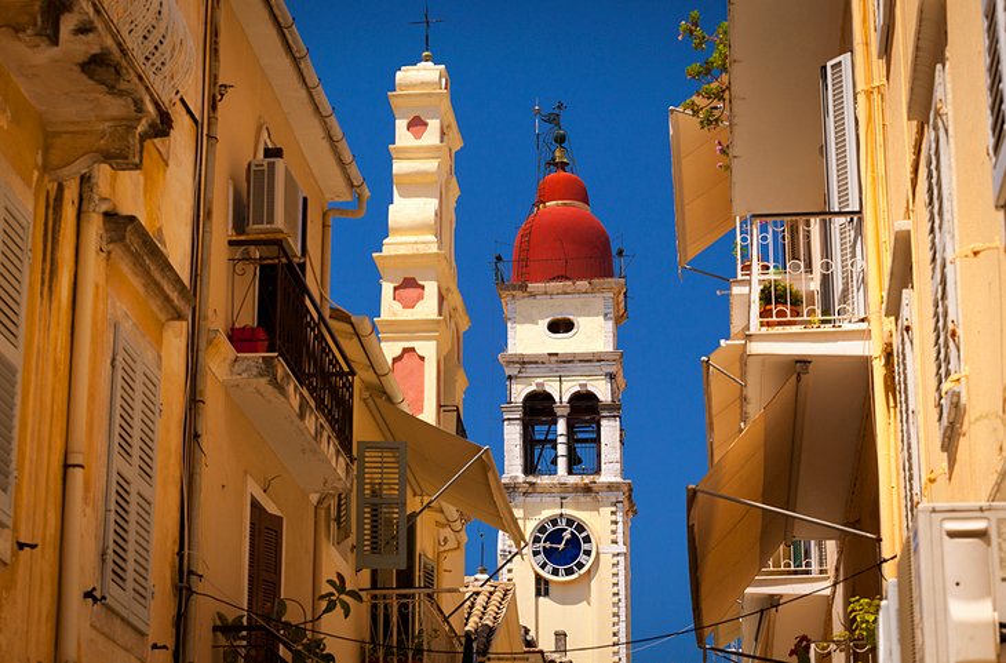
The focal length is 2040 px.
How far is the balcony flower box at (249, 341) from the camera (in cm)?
1471.1
